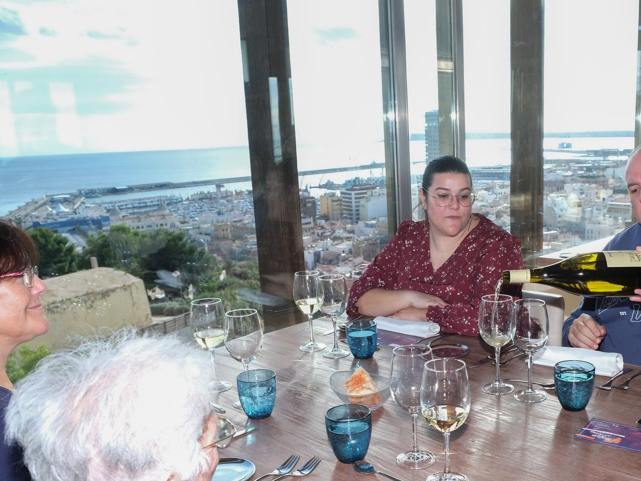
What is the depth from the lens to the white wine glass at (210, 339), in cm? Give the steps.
Edge pixels: (206, 298), (215, 392)
True size parallel to the image plane ≈ 24.0 cm
Size in the image = √((215 - 206)² + (392 - 298)²) = 94 px
Focal length ≈ 660 px
Distance from the camera = focal length · true size / size in the image = 660 · 24.0 / 94 = 168.5 cm
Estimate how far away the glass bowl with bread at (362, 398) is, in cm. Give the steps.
Edge pixels: (329, 383), (391, 393)
True size parallel to the image plane ≈ 14.8 cm
Size in the image = √((391 - 329)² + (393 - 383)²) = 63 px
Distance from the camera = focal length · true size / size in the image = 660 · 14.8 / 63 = 155.0 cm
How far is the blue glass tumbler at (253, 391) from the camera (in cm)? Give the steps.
Edge pixels: (256, 369), (256, 419)
True size parallel to the image plane ≈ 11.5 cm
Size in the image = 419 - 369 = 50 px
Distance from the camera = focal length · true size / size in the image = 660 · 11.5 / 50 = 151.8 cm
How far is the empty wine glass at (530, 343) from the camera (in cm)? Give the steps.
Edge pixels: (532, 298), (530, 402)
True size parallel to the image plane ≈ 24.7 cm
Size in the image = √((532 - 530)² + (402 - 298)²) = 104 px
Distance from the camera = focal length · true size / size in the image = 660 · 24.7 / 104 = 156.8 cm
